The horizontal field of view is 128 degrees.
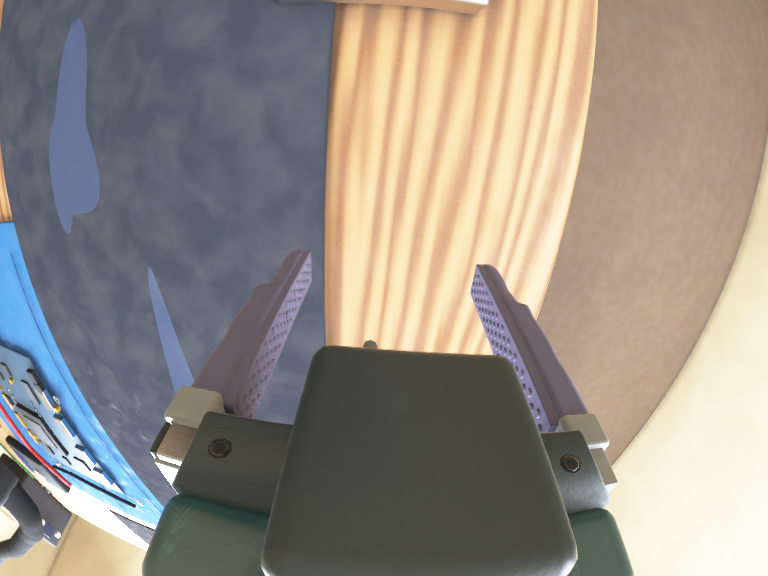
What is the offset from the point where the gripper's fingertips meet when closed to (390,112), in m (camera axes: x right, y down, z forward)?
(0.000, -0.116, 0.052)

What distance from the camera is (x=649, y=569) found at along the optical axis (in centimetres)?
102.1

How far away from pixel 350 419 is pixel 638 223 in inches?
51.23

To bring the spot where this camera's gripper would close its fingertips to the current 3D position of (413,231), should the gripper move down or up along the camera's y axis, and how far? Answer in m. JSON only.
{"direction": "up", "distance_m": 0.036}

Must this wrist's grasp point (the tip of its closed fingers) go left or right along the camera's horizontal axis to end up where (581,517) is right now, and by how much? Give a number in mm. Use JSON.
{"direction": "right", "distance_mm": 30}

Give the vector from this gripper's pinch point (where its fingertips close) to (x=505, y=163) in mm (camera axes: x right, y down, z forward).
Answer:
(86, -85, 66)

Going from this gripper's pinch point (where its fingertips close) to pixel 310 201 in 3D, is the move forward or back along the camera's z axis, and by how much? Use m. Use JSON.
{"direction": "forward", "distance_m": 0.079}

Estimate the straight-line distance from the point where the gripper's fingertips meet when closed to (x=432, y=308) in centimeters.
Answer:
13.7

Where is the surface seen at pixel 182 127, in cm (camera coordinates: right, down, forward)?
(-15.8, -12.6, 21.7)

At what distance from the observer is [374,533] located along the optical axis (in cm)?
2.6

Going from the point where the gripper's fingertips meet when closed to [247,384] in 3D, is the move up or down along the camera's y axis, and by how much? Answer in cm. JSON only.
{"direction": "down", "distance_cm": 3.4}

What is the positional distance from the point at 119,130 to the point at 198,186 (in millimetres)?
101

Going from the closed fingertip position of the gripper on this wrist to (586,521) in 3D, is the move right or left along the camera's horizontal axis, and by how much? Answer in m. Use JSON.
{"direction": "right", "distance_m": 0.031}

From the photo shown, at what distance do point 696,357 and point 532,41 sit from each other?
72.91 inches

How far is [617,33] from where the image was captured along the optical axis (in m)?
0.662

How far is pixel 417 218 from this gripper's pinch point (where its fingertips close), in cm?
10.3

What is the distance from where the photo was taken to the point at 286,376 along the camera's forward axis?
33.4 centimetres

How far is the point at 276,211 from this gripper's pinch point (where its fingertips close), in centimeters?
13.1

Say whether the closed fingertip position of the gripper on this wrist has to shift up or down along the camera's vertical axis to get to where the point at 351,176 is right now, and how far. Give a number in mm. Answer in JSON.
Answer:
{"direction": "up", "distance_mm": 75}

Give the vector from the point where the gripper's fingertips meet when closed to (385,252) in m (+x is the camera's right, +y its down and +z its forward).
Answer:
(-0.003, -0.020, 0.105)
